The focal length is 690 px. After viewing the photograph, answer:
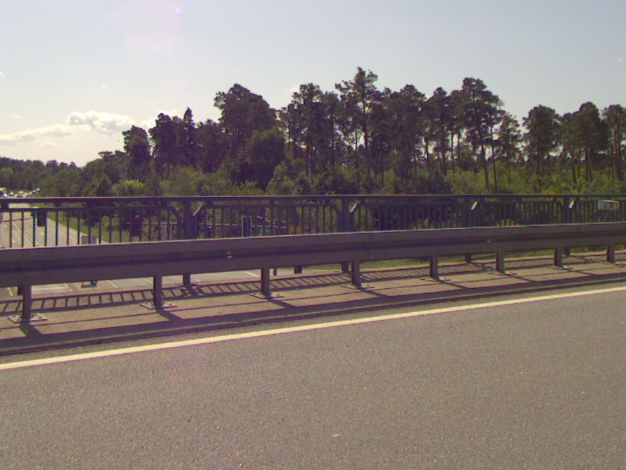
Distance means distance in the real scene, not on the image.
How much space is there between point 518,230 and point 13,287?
6807 millimetres

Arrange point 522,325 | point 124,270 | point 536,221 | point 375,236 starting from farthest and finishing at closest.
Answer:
point 536,221 > point 375,236 > point 522,325 > point 124,270

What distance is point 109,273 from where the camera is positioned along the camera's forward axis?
617cm

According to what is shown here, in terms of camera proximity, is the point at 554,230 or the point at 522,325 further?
the point at 554,230

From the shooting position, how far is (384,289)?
828 cm

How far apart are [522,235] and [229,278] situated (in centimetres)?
417

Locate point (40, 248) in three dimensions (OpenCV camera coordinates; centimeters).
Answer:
(-234, 13, 571)

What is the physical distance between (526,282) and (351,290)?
2.58 meters

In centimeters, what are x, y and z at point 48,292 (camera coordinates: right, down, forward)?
(-282, 61, 713)

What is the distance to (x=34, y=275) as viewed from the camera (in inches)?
225

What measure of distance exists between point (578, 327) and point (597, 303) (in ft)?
4.99

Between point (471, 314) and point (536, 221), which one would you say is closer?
point (471, 314)

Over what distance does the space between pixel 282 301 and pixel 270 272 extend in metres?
1.85

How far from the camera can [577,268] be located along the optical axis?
10.7 meters

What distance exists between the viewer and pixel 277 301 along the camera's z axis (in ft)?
23.5

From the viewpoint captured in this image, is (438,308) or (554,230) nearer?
(438,308)

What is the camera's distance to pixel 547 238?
34.1 feet

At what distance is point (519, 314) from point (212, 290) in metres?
3.12

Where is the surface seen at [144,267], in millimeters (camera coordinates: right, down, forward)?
(-1579, 296, 6371)

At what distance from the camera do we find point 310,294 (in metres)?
7.62

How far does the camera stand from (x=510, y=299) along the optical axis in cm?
836

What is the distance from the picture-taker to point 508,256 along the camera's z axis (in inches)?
454

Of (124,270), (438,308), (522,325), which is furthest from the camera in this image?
(438,308)
